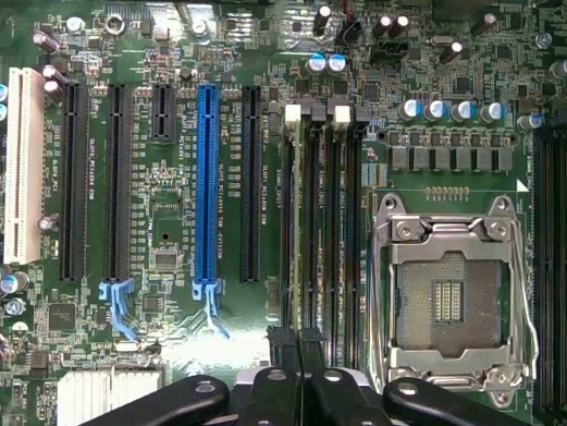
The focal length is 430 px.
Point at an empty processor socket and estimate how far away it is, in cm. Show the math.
Position in the image: (450, 291)
Edge pixels: (369, 300), (520, 300)
Size in pixels = 520 - 369 = 151 px
Actual size ≈ 7.4 cm
Distance = focal length × actual size / size in pixels = 430 × 7.4 / 151 = 21.1 cm
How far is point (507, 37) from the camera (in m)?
0.212
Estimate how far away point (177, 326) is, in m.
0.200
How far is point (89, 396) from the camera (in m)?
0.189
